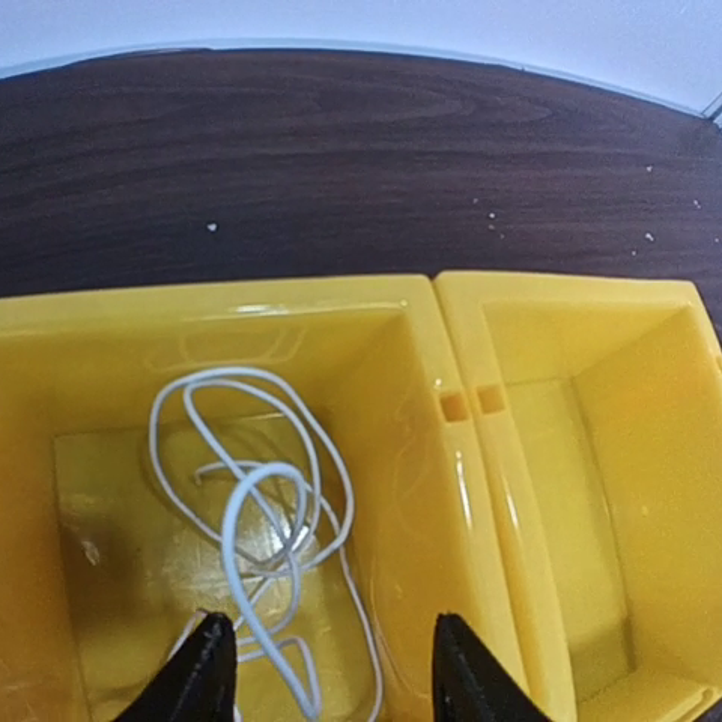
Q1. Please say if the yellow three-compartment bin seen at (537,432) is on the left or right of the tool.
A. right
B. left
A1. A

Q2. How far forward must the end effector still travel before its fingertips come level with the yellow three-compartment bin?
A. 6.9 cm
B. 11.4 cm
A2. B

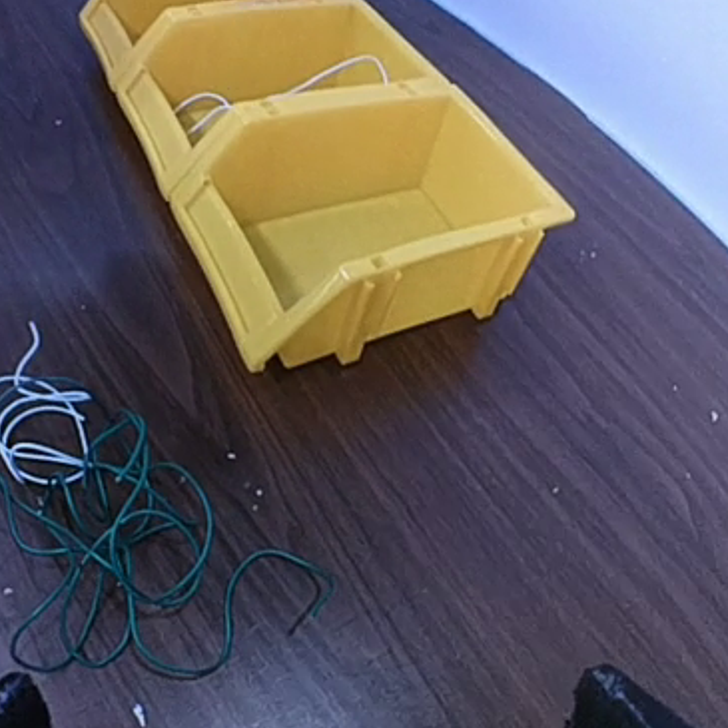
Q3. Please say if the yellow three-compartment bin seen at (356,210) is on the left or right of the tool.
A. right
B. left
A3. A

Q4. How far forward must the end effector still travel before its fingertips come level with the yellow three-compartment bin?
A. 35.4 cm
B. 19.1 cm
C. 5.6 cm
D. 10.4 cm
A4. A

